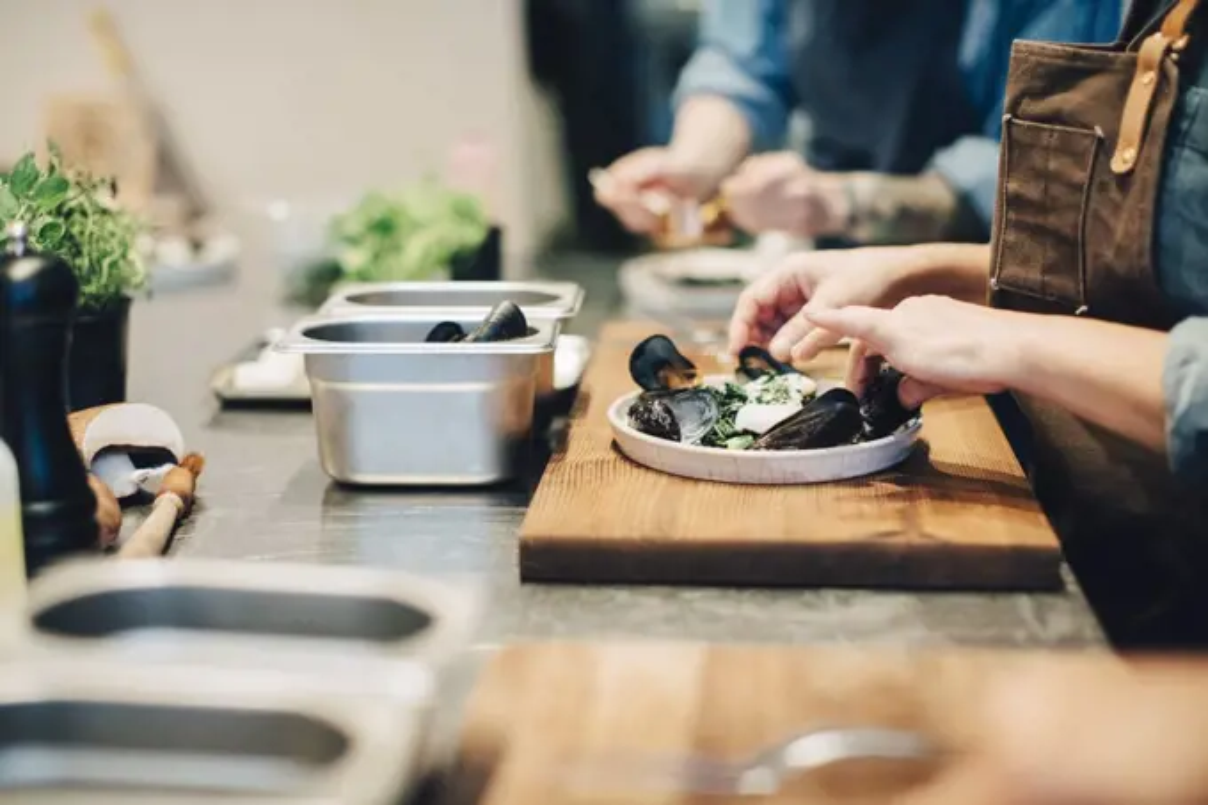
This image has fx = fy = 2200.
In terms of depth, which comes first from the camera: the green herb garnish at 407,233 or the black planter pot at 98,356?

The black planter pot.

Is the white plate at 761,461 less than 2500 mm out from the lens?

Yes.

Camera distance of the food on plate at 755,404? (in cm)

Approximately 138.5 cm.

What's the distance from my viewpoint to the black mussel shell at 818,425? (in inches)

Approximately 52.5 in.

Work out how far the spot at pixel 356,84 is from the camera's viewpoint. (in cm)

Approximately 265.5 cm.

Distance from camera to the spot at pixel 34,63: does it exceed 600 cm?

No.

